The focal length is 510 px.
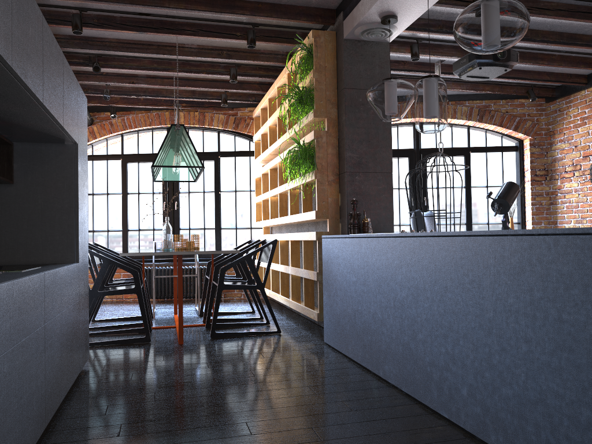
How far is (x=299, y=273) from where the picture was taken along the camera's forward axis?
4.67 meters

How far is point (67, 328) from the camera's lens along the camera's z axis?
2.70 metres

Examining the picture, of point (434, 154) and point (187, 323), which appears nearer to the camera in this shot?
point (187, 323)

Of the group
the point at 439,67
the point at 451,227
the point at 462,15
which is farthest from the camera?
the point at 451,227

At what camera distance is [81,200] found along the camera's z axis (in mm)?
3219

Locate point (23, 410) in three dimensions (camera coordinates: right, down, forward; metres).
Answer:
(-0.97, 0.66, 1.83)

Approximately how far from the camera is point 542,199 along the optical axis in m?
6.87

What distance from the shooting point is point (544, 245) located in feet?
5.51

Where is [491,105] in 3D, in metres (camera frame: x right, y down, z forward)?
(2.65, -1.62, 6.94)

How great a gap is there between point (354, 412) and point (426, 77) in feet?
6.45

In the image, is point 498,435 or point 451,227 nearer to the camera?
point 498,435

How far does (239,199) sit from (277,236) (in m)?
39.3

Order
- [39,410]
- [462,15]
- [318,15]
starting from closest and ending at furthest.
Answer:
[39,410], [462,15], [318,15]

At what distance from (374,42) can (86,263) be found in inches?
109

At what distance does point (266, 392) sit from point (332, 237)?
1366mm

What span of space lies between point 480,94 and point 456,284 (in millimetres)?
5444

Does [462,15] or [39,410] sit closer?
[39,410]

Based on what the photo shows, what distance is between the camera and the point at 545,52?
5.39m

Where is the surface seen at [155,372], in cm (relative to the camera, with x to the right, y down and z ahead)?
(-88, 92, 321)

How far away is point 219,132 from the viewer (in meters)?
7.21

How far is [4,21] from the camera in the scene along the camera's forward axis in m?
1.65

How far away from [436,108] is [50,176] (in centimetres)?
234

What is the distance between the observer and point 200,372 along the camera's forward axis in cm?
319
